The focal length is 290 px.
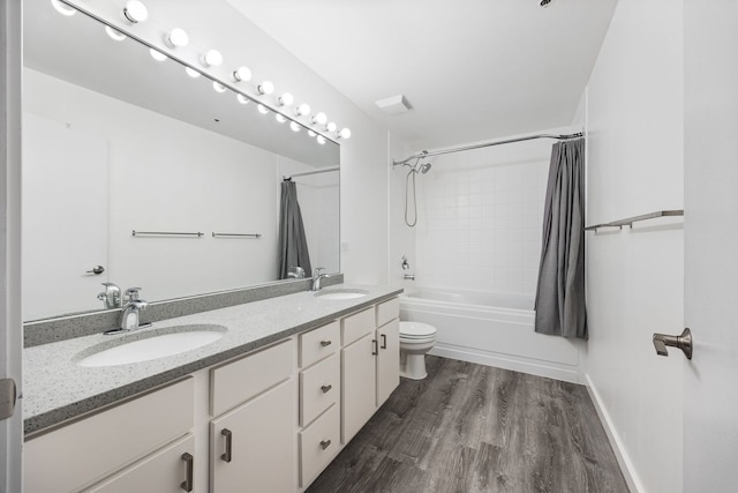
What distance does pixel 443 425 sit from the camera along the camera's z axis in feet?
5.97

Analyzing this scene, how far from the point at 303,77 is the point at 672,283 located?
222 cm

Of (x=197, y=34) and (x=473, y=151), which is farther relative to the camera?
(x=473, y=151)

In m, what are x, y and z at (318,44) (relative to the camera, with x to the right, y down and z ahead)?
(-0.32, -1.27, 1.82)

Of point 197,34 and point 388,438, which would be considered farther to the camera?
point 388,438

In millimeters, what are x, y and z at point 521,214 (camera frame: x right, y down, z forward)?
(1750, -370, 3305)

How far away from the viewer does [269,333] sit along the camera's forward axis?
3.49 feet

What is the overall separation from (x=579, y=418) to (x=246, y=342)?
2165 mm

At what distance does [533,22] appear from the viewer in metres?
1.61

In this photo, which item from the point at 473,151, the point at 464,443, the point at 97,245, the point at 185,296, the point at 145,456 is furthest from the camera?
the point at 473,151

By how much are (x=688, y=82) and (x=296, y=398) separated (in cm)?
146

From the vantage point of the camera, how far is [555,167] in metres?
2.53

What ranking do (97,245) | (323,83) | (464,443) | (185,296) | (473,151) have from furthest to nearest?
(473,151), (323,83), (464,443), (185,296), (97,245)

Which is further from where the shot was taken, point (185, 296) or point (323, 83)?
point (323, 83)

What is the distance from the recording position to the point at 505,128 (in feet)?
10.2

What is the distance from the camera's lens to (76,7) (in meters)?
1.01

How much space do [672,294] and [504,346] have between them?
1829mm

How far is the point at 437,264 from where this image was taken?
12.5ft

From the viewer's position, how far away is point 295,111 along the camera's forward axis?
1927mm

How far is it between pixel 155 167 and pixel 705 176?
5.44 feet

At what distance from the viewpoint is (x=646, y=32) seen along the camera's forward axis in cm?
117

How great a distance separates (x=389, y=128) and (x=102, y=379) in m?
3.02

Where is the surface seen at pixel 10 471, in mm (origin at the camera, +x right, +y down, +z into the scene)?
(-468, 294, 377)
